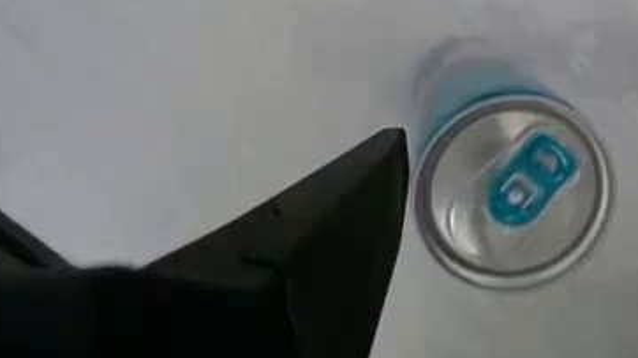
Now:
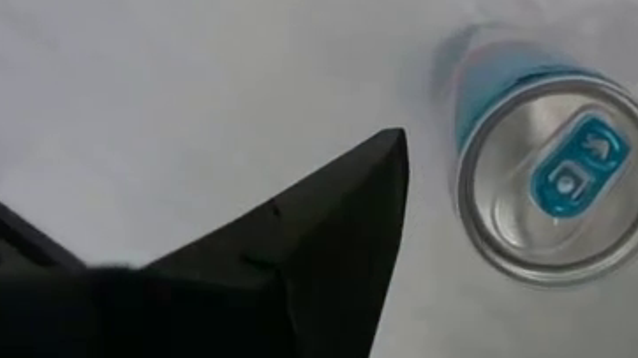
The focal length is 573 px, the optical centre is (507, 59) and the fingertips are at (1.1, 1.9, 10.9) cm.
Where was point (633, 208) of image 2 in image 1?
[580, 220]
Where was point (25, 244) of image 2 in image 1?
[15, 244]
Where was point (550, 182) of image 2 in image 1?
[502, 194]
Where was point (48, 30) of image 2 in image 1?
[43, 39]
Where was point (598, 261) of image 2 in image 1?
[544, 270]
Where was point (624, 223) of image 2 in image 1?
[571, 233]
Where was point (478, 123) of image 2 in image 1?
[434, 139]
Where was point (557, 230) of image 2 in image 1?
[508, 238]
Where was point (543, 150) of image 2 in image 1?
[495, 164]
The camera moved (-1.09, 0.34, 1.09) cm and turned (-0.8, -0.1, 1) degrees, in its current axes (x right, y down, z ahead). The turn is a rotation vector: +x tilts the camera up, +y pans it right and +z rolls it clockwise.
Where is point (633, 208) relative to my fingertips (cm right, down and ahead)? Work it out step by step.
Match in image 1: (580, 220)
Lens distortion: small
Without the rotation = (580, 220) rotated by (0.8, 0.1, -1) degrees = (583, 210)
Shift in x = 583 − 633 = -50 px
Pixels from centre = 583 − 507 = 76 px
Depth = (focal length × move right − pixels from centre × move ahead) ÷ shift = (573 × (-1.09) − 76 × 1.09) ÷ (-50) = (-624.57 − 82.84) ÷ (-50) = -707.41 ÷ (-50) = 14.1 cm
Right of the camera = (x − centre x) × depth ÷ focal length = (633 − 507) × 14.1 ÷ 573 = 3.1 cm
Down from the camera = (y − centre y) × depth ÷ focal length = (208 − 59) × 14.1 ÷ 573 = 3.7 cm
Offset = (right, down, depth) − fingertips = (3.1, 3.7, 14.1) − (1.1, 1.9, 10.9) = (2.0, 1.8, 3.2) cm
Would closing now pinch that exact spot? no
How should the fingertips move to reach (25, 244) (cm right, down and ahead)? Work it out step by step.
Match in image 1: (15, 244)
Lens distortion: small
Without the rotation = (15, 244) rotated by (0.8, 0.1, -1) degrees = (22, 243)
Shift in x = 22 − 25 = -3 px, too small to triangulate
Estimated depth ≈ 23.9 cm
Right of the camera ≈ -20.4 cm
Down from the camera ≈ 7.8 cm
Offset = (right, down, depth) − fingertips = (-20.4, 7.8, 23.9) − (1.1, 1.9, 10.9) = (-21.5, 5.9, 13.0) cm
Would closing now pinch that exact spot? no
